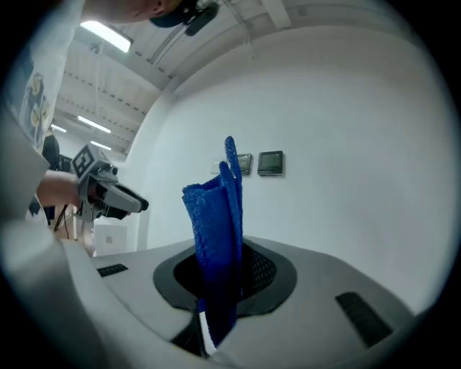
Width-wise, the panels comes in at 8.8 cm.
